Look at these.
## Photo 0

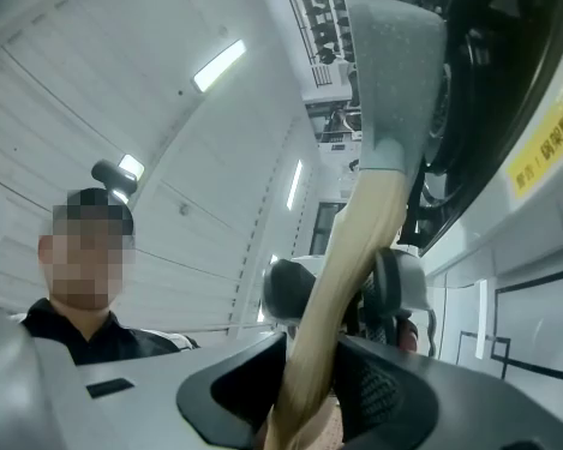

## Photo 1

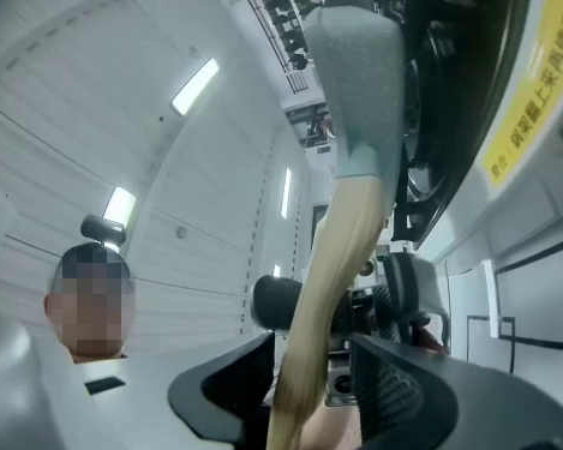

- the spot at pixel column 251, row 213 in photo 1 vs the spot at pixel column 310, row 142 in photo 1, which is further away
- the spot at pixel column 310, row 142 in photo 1
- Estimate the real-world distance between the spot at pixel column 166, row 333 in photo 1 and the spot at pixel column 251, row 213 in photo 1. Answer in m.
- about 2.27 m
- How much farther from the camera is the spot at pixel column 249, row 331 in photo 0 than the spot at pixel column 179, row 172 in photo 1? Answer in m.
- 0.82 m
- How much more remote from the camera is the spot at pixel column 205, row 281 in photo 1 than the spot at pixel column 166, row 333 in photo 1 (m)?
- about 0.62 m
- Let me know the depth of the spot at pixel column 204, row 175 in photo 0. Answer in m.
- about 2.31 m
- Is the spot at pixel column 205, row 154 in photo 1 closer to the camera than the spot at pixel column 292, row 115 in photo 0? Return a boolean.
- true
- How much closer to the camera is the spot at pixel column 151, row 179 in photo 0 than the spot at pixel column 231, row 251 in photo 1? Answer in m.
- 1.25 m
